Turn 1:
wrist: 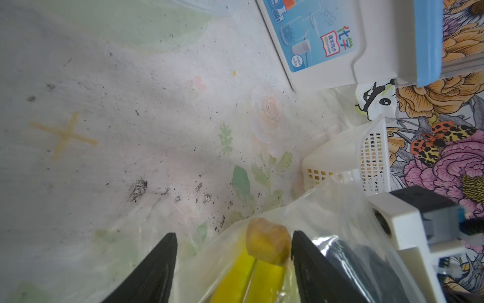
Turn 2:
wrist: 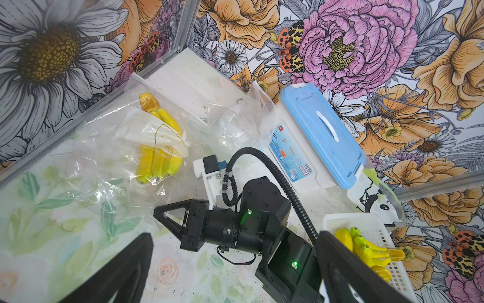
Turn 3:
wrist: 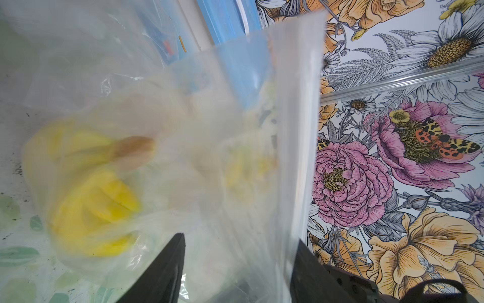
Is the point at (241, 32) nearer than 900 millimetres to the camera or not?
yes
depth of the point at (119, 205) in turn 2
328 millimetres
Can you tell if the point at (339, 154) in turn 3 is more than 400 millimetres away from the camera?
yes
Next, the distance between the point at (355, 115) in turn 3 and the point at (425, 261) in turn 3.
540 millimetres
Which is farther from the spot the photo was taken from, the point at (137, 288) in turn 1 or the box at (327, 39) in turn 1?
the box at (327, 39) in turn 1
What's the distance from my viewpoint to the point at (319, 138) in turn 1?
410 millimetres
